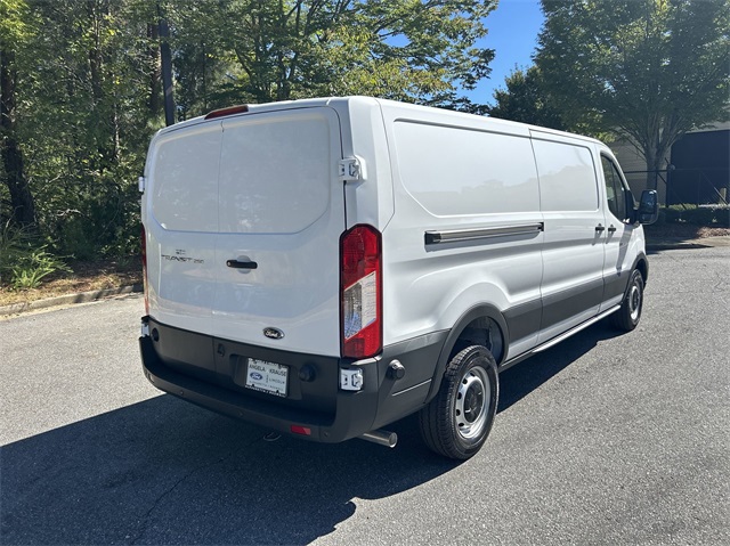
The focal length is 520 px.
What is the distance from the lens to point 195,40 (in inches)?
447

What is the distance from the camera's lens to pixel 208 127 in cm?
314

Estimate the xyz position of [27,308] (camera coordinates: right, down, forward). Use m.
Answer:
(-5.26, 0.55, 8.06)

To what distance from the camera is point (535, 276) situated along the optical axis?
390 cm

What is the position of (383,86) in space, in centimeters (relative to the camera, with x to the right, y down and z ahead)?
(42, -419, 1155)

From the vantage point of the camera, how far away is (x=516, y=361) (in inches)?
151

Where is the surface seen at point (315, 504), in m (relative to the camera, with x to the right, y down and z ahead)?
(-0.27, 1.26, 2.81)

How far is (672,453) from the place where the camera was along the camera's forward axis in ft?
10.7

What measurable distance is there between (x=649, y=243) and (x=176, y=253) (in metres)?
14.2

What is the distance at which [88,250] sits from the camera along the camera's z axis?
10727 millimetres

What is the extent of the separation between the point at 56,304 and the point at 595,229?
811 centimetres

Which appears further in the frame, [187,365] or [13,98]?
[13,98]

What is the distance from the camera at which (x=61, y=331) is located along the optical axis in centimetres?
666

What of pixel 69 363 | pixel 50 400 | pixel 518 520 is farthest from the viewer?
pixel 69 363

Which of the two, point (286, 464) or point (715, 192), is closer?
point (286, 464)

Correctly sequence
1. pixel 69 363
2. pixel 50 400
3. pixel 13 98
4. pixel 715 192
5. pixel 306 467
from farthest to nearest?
pixel 715 192
pixel 13 98
pixel 69 363
pixel 50 400
pixel 306 467

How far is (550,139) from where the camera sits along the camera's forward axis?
427 cm

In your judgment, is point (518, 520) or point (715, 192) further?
point (715, 192)

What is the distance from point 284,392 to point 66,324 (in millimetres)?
5635

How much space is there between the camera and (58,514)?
9.05 ft

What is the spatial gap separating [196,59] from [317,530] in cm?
1591

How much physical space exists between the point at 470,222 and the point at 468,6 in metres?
14.8

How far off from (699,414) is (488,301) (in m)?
1.93
